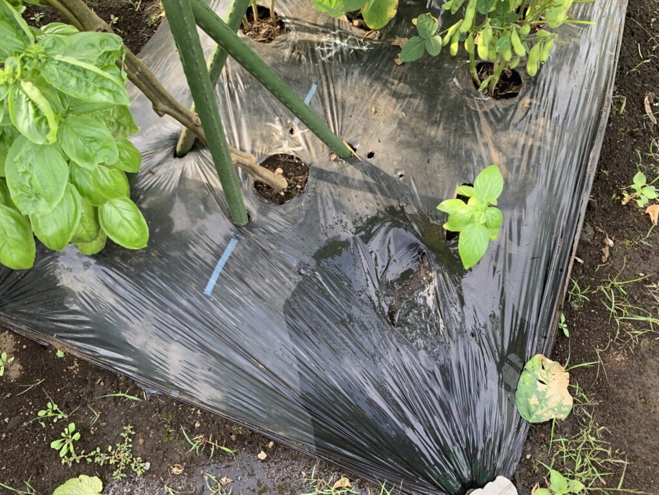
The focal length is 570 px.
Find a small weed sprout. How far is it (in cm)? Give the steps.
Location: (475, 215)
Endpoints: (463, 265), (488, 166)
Size in the image = √((488 - 463)² + (265 - 166)²) = 102 px
Real size ≈ 11.8 cm
Depth = focal length · real size / size in the image = 570 · 11.8 / 102 = 65.9 cm
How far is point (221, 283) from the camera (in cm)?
74.1
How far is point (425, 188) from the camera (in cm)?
77.3
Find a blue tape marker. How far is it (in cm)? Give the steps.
Location: (220, 267)
Endpoints: (206, 294), (235, 239)
Size in the image = √((235 - 206)² + (294 - 239)²) = 62 px
Real size ≈ 8.2 cm
Depth = focal length · real size / size in the image = 570 · 8.2 / 62 = 75.4 cm
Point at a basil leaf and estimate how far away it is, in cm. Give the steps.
Location: (83, 80)
Endpoints: (44, 64), (130, 100)
Size in the image = √((130 - 44)² + (100 - 64)²) = 93 px
Real size ≈ 7.3 cm
Depth = focal length · real size / size in the image = 570 · 7.3 / 93 = 44.7 cm
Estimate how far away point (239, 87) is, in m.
0.81
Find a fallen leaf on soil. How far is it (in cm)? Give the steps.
Location: (543, 390)
Endpoints: (542, 354), (544, 420)
Size in the image = √((544 - 542)² + (420 - 354)²) = 66 px
Real size ≈ 8.5 cm
Depth = focal length · real size / size in the image = 570 · 8.5 / 66 = 73.4 cm
